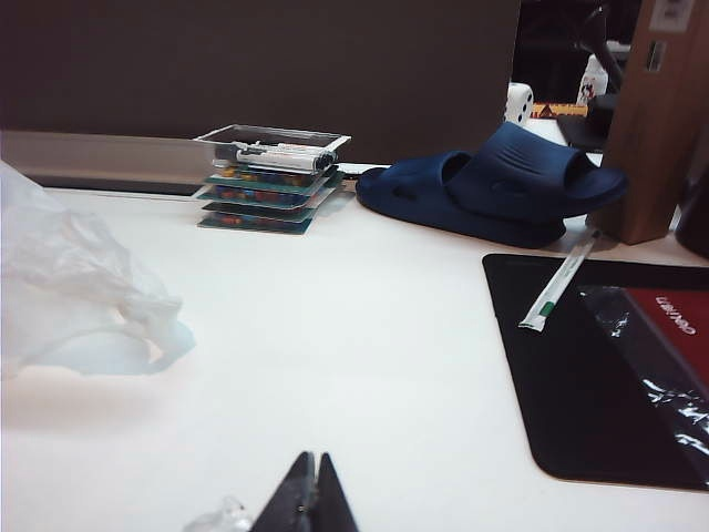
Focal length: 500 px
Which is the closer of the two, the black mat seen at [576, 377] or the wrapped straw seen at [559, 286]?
The black mat
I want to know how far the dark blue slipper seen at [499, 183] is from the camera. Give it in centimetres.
54.6 cm
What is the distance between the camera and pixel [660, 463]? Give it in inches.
11.6 in
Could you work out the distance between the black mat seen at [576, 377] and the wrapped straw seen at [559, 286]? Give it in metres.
0.124 m
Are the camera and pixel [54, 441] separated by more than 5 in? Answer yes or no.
Yes
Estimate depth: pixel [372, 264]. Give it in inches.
20.5 in
